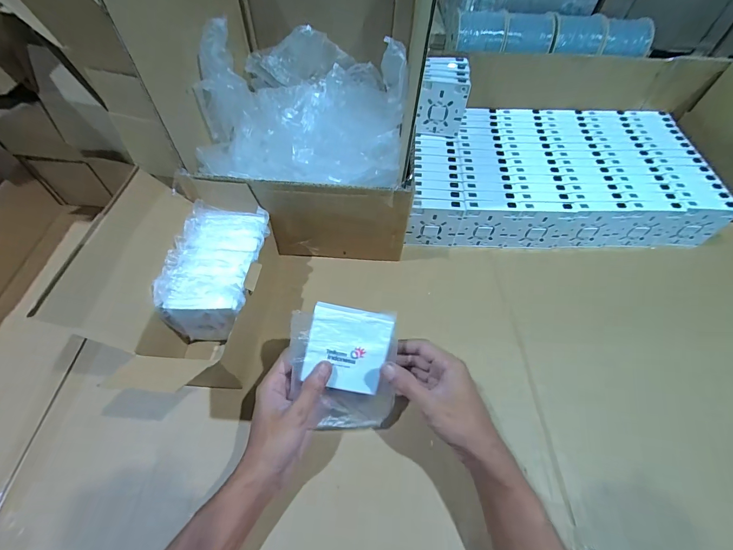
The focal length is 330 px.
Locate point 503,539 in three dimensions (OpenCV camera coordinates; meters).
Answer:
(0.121, 0.234, 0.294)

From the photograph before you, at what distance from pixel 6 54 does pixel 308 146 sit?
13.91 inches

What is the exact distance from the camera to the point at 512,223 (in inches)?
20.68

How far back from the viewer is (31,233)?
1.736ft

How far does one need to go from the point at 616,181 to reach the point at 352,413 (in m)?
0.55

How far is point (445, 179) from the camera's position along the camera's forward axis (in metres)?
0.54

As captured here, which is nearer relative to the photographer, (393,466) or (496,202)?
(393,466)

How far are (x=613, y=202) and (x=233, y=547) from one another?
2.149 ft

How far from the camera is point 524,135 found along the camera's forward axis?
24.04 inches

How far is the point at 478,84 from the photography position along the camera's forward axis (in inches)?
24.36

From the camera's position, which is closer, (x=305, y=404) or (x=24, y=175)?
(x=305, y=404)

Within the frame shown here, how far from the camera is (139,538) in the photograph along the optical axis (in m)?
0.33

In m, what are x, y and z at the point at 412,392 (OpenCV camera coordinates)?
(0.045, 0.115, 0.325)

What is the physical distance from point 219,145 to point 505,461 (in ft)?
1.71

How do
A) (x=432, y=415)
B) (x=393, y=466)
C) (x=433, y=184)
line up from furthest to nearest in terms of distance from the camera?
(x=433, y=184) → (x=393, y=466) → (x=432, y=415)

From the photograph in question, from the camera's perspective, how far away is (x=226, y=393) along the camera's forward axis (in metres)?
0.41

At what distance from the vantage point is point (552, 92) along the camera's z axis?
642 millimetres

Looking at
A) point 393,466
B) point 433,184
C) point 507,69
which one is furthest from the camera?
point 507,69

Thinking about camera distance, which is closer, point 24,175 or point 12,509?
point 12,509

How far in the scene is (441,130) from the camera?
0.59m

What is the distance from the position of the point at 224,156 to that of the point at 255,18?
0.24 metres

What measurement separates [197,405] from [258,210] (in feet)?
0.84

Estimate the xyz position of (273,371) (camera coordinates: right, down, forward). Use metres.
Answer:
(-0.102, 0.106, 0.364)
